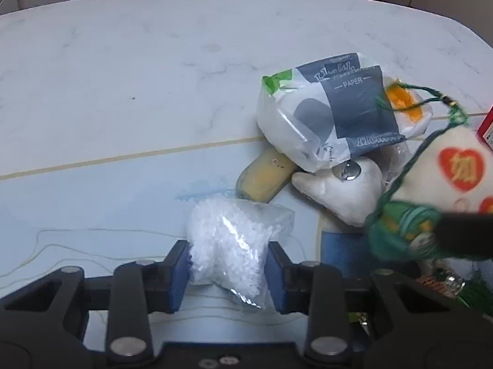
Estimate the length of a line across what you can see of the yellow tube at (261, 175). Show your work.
Physical size ≈ 2.4 cm
Endpoints: (249, 164), (278, 191)
Size in pixels = √((278 − 249)² + (191 − 164)²) = 40 px
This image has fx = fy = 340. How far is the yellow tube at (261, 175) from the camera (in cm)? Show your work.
Depth = focal length × physical size ÷ size in pixels = 340 × 2.4 ÷ 40 = 20.4 cm
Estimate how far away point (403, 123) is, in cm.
20.7
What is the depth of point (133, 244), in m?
0.18
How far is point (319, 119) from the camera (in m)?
0.20
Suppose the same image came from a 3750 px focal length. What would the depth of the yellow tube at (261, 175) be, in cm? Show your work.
Depth = focal length × physical size ÷ size in pixels = 3750 × 2.4 ÷ 40 = 225.0 cm
